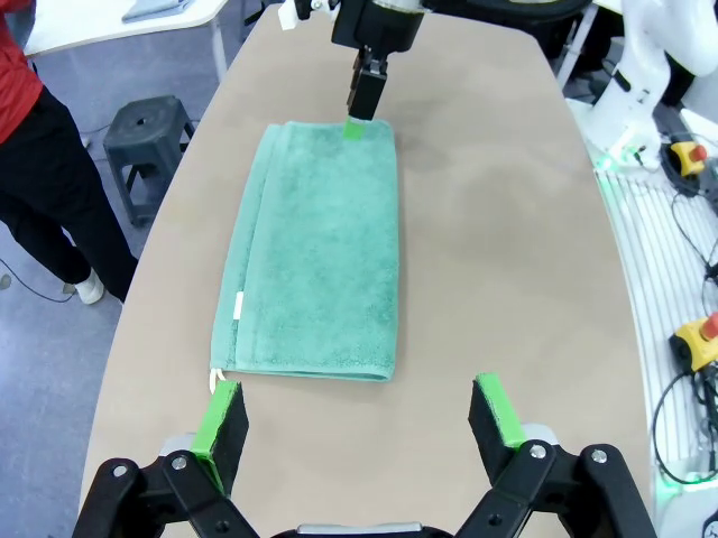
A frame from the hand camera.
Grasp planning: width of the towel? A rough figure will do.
Approx. 0.19m
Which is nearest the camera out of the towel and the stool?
The towel
